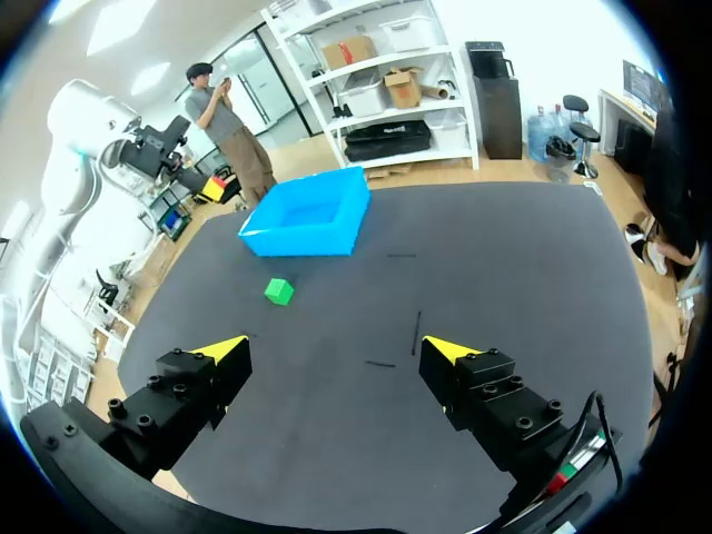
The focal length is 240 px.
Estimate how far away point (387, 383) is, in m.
0.234
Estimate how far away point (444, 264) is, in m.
0.307
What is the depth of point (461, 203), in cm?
36.8
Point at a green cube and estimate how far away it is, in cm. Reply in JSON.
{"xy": [279, 292], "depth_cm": 35.3}
